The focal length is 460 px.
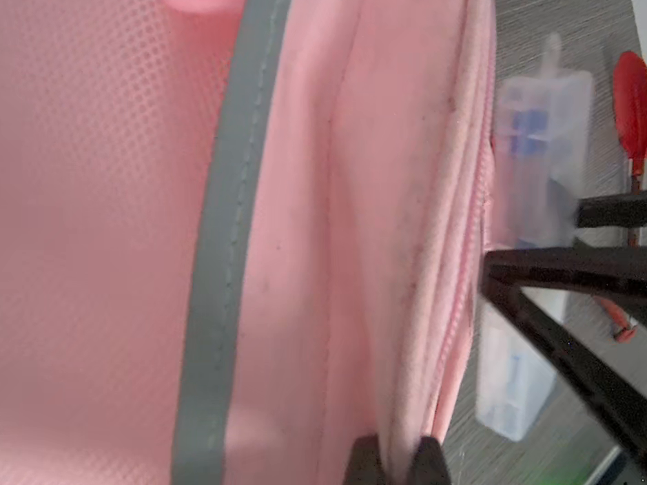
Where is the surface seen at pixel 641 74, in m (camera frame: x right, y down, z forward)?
(0.297, -0.147, 0.387)

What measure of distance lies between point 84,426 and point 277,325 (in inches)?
1.66

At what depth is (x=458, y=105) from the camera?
7.6 cm

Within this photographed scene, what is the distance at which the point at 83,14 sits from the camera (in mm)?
92

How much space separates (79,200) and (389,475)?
74 mm

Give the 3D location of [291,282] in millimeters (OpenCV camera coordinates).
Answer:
(-5, 7, 87)

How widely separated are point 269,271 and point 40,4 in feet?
0.213

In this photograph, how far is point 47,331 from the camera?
0.316 feet

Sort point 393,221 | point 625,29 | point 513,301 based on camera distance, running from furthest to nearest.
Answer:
1. point 625,29
2. point 513,301
3. point 393,221

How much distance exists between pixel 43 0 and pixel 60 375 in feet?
0.220

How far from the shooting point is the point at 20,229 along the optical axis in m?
0.095

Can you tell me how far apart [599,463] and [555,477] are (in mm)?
63

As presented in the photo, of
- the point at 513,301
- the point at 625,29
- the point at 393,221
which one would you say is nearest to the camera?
the point at 393,221

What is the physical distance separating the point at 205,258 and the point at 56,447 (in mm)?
45

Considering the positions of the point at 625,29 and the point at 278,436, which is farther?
the point at 625,29

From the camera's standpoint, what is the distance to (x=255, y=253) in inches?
3.45

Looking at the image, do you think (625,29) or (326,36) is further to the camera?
(625,29)

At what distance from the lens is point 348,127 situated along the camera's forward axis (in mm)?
86

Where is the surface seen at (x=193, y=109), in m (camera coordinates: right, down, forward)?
(-0.024, -0.024, 0.091)

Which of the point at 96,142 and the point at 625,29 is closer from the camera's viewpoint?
the point at 96,142

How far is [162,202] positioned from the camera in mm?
94

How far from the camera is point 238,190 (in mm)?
87

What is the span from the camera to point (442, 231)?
0.076 metres
